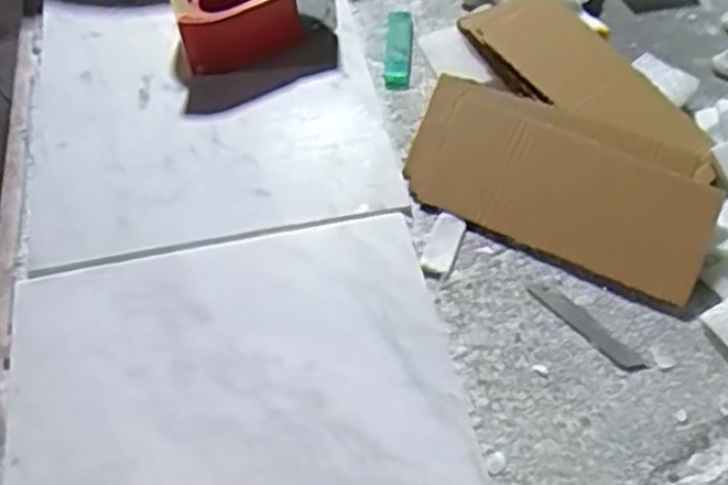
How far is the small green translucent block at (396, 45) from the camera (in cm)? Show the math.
Edges: (402, 10), (394, 90)
Actual span ~ 7.8 cm
Span in pixels = sqrt((402 - 394)**2 + (90 - 10)**2) = 80 px
Focal length ~ 760 px
Depth = focal length * actual span / span in pixels = 760 * 7.8 / 80 = 74.1 cm
